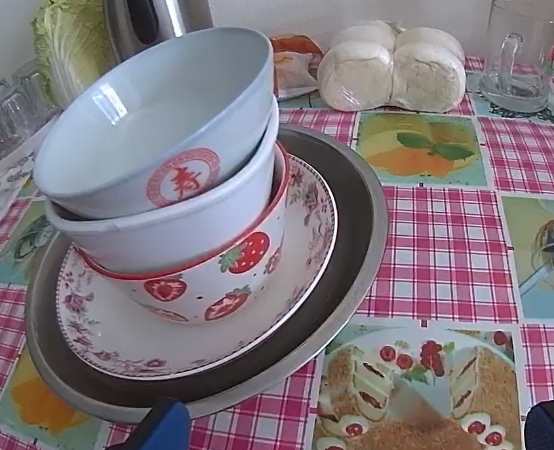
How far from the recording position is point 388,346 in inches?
8.55

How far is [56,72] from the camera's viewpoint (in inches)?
18.31

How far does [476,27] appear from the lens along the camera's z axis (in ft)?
1.60

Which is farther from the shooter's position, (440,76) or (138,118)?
(440,76)

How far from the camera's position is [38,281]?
9.18 inches

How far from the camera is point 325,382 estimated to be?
21.0 cm

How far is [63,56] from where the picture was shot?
0.45 metres

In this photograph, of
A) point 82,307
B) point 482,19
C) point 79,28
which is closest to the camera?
point 82,307

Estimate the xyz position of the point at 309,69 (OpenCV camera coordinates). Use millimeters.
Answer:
(32, -183, 450)

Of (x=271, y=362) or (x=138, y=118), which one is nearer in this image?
(x=271, y=362)

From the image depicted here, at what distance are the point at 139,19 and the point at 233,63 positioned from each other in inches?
9.48

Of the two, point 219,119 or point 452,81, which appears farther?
point 452,81

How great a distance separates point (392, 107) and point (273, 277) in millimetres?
257

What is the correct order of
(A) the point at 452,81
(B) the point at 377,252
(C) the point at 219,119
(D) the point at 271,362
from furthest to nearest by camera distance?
(A) the point at 452,81, (B) the point at 377,252, (D) the point at 271,362, (C) the point at 219,119

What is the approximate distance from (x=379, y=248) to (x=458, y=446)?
0.365ft

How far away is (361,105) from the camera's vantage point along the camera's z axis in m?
0.39

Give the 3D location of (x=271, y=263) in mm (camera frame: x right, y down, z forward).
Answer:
(-3, 19, 201)

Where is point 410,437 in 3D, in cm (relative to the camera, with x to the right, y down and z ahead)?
(6.6, 10.9, 17.7)

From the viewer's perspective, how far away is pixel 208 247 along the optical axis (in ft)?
0.52

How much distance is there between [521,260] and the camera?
239 millimetres

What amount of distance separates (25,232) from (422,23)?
1.889ft

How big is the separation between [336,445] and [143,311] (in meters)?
0.14

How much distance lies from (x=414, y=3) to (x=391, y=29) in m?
0.15
